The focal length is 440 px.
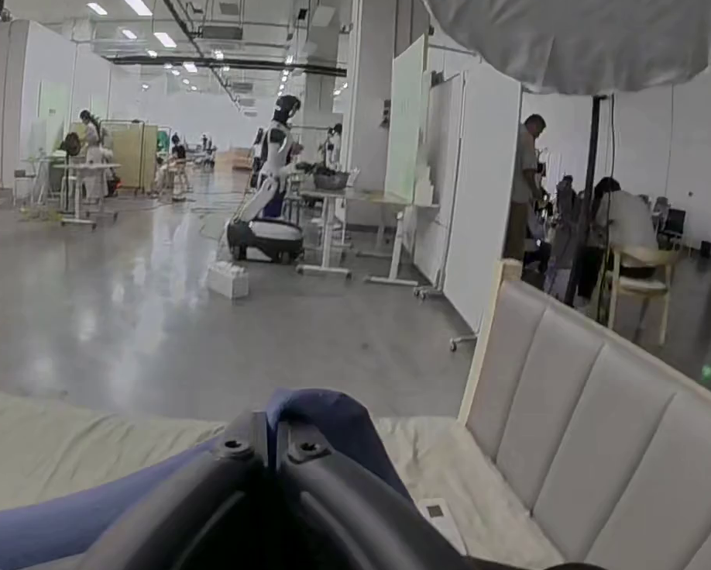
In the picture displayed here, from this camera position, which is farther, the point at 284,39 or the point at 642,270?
the point at 284,39

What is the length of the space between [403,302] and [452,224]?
0.707 m

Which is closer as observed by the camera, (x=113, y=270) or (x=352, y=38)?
(x=113, y=270)

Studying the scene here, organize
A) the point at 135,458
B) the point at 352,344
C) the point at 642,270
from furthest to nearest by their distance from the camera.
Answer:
1. the point at 642,270
2. the point at 352,344
3. the point at 135,458

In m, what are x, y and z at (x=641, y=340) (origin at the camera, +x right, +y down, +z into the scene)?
(2.420, 0.516, 3.252)

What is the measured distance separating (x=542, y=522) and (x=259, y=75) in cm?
708.3

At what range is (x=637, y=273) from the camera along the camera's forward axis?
9.715 feet

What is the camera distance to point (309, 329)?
2726mm

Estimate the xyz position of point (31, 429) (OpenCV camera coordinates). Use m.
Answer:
(-0.650, 0.326, 0.715)

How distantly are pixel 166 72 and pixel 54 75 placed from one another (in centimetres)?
196.4

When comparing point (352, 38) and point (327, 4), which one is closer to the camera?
point (352, 38)

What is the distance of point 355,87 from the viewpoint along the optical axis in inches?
210.80

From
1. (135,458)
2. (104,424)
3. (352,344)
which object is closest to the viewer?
(135,458)

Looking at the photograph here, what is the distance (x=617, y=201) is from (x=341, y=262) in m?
2.590

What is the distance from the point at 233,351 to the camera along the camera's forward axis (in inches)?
90.93

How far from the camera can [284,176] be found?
3865 mm

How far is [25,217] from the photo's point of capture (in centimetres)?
454.7

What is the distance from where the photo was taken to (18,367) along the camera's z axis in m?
1.669

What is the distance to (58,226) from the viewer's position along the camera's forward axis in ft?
14.465

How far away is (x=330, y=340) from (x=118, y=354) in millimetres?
1214

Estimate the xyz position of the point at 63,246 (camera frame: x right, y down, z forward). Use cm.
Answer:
(-289.1, -32.8, 370.1)

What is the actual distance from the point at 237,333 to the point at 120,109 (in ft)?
18.172

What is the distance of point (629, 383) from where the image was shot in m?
0.565
